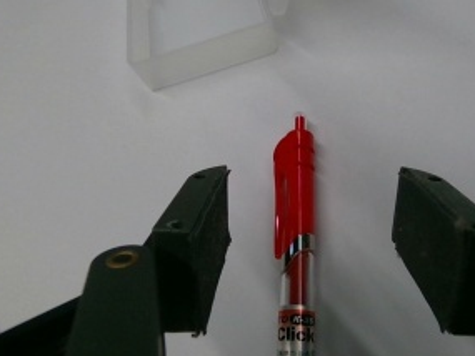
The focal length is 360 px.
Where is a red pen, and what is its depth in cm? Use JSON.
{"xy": [295, 242], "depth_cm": 12.6}
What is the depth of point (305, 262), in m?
0.12
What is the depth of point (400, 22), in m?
0.18
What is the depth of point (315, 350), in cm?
11.4
